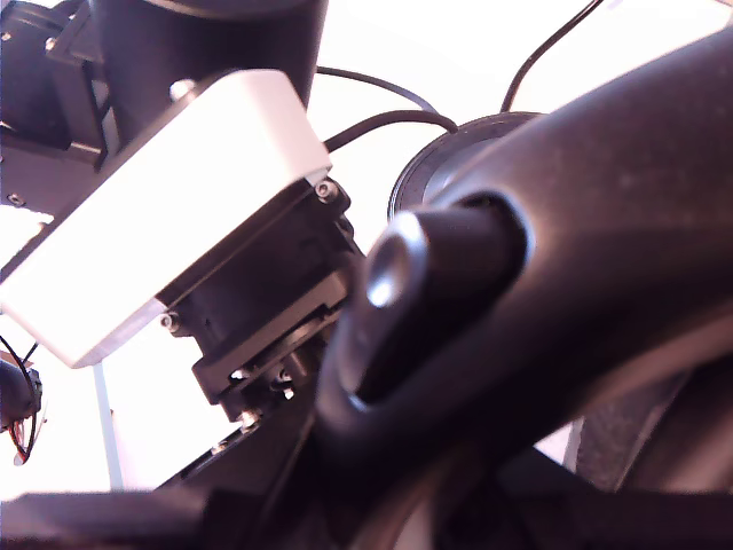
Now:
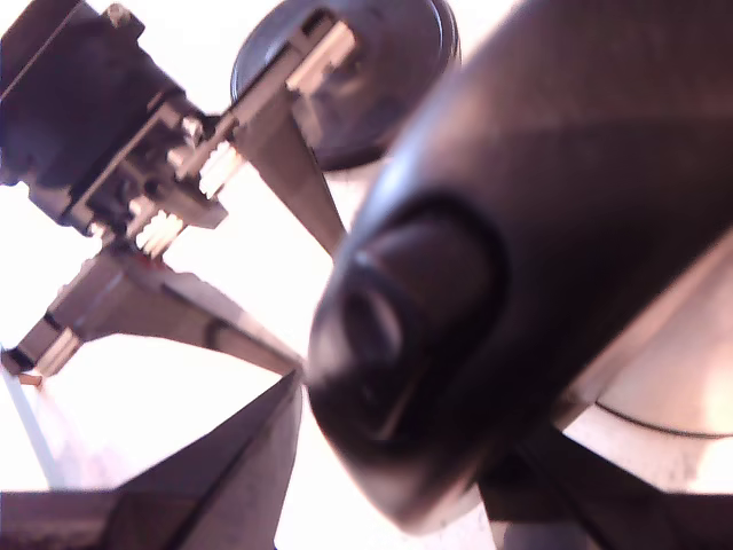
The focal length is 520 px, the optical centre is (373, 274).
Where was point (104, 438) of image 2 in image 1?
hidden
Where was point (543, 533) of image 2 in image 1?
on the gripper
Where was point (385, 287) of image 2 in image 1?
moved
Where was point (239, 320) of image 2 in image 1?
hidden
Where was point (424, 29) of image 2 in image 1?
hidden
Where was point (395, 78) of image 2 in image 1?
hidden
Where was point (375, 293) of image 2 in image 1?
moved
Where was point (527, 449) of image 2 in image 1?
on the gripper
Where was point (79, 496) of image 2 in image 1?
on the gripper
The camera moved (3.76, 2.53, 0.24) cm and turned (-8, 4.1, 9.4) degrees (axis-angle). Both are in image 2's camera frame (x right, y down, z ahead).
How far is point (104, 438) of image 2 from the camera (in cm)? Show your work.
Same point in image 1: hidden, so can't triangulate
Depth ≈ 28.8 cm
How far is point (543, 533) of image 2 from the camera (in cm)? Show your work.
Same point in image 1: it moves with the camera, so can't triangulate
Depth ≈ 8.5 cm
